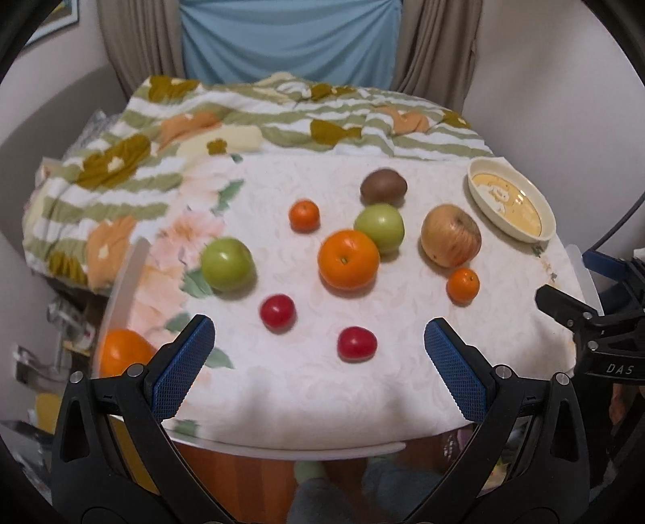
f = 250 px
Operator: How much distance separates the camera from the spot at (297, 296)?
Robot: Around 9.4 in.
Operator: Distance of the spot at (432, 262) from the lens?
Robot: Around 10.6 in.
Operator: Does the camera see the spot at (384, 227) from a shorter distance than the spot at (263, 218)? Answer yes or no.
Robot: Yes.
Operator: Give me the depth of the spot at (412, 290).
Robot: Around 9.7 in.
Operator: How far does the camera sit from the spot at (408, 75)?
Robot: Around 44.5 in.
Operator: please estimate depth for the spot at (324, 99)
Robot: Around 38.8 in.
